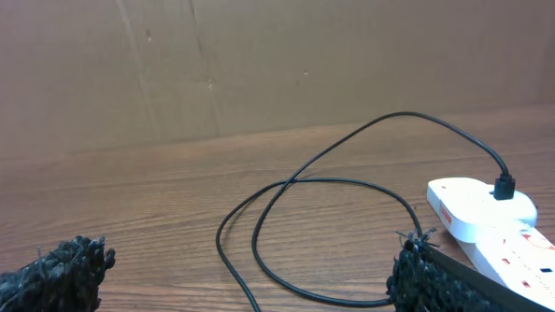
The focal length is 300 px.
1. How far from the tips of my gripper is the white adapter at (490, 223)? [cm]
26.8
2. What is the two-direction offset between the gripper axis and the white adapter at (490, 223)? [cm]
20.5 to the right, 10.2 down
